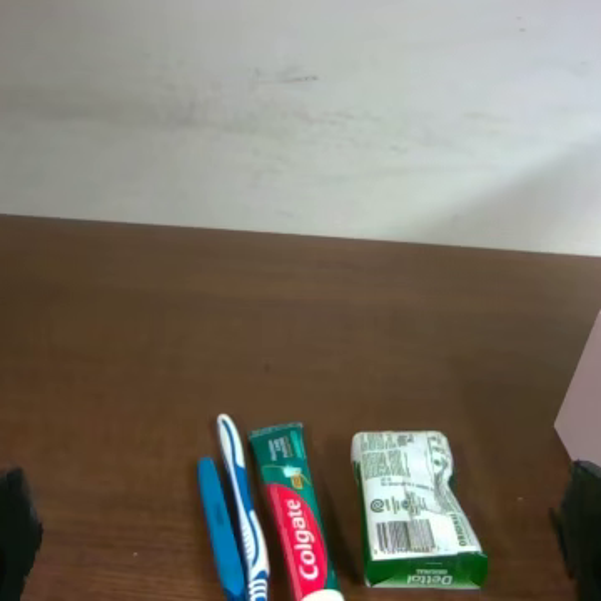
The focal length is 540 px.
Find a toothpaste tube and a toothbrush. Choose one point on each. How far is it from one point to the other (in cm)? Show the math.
Toothpaste tube: at (276, 441), depth: about 32.8 cm
Toothbrush: at (254, 545), depth: about 26.3 cm
Difference across the image: about 3.5 cm
Depth difference = 32.8 - 26.3 = 6.5 cm
Straight-line distance = sqrt(difference across the image^2 + depth difference^2) = sqrt(3.5^2 + 6.5^2) = 7.4 cm
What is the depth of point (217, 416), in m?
0.361
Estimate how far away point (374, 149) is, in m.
0.582
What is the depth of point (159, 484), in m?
0.309
